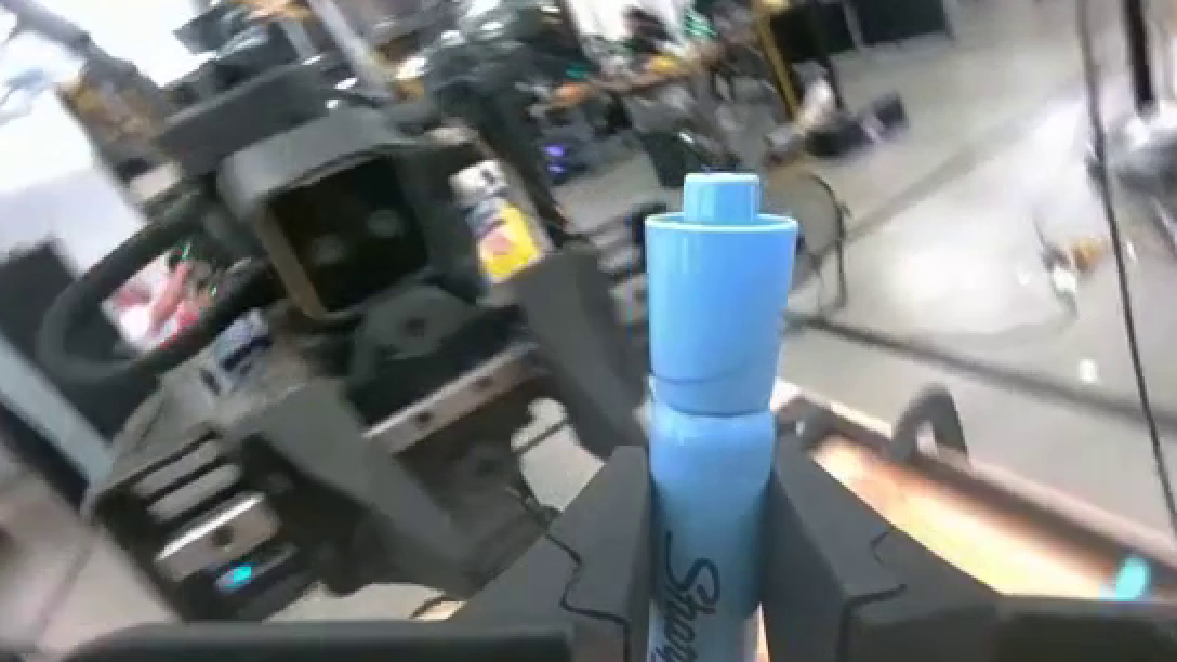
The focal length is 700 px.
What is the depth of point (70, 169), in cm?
480.8
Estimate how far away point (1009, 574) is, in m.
0.558
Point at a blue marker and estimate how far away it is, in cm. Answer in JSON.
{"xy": [721, 249], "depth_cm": 8.6}
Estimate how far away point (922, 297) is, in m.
2.642
